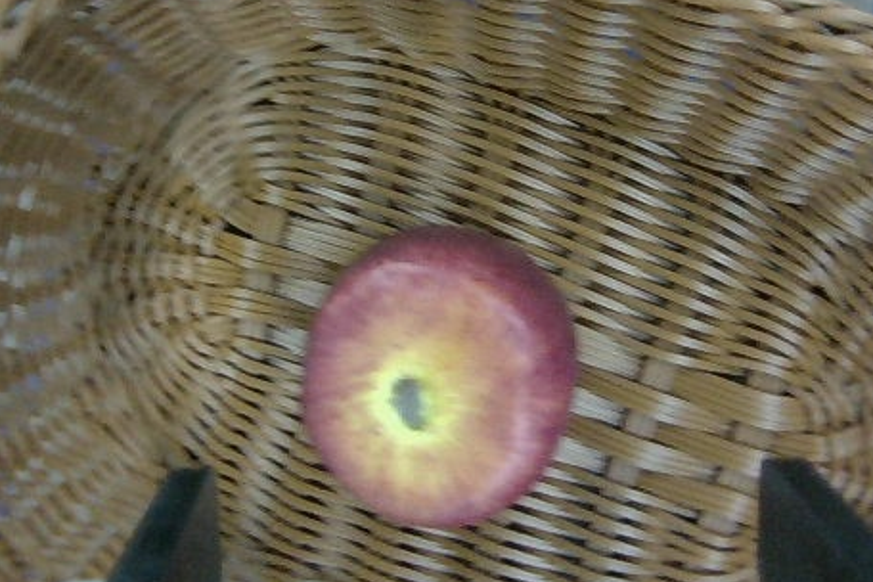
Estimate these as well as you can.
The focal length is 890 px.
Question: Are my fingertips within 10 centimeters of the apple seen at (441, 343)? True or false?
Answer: True

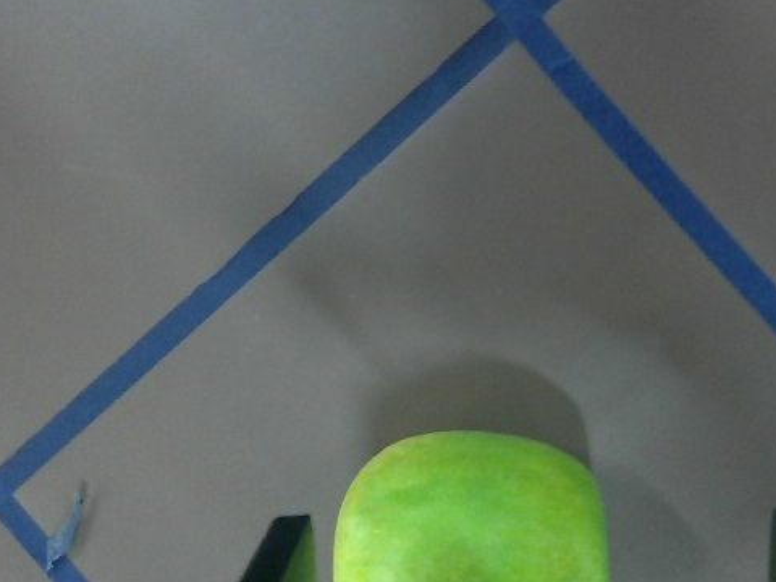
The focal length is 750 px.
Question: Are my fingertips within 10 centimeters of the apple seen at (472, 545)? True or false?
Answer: True

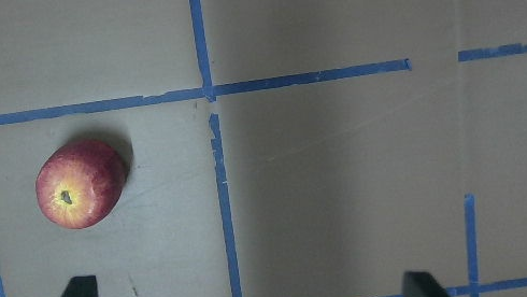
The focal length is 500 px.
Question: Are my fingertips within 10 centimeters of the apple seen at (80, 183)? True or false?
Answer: False

